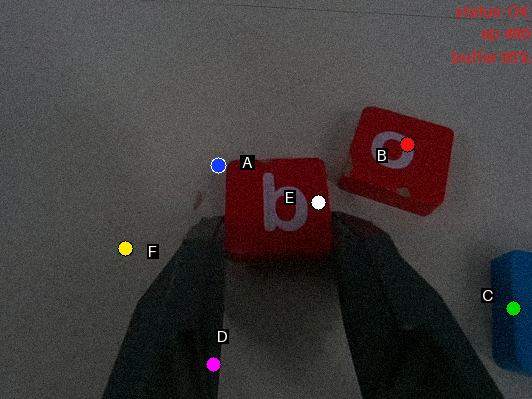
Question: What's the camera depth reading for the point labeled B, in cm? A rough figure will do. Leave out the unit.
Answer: 11

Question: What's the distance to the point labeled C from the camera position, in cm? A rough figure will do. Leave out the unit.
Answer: 9

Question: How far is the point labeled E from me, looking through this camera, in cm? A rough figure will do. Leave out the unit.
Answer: 10

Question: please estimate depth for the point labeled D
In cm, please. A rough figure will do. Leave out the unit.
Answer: 7

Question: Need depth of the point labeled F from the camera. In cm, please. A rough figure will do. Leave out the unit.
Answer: 11

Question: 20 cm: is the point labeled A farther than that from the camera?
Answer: no

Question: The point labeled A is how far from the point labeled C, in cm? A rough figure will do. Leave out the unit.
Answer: 10

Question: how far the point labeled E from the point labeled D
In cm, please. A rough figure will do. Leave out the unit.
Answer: 5

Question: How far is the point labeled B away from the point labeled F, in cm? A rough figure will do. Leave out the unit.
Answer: 10

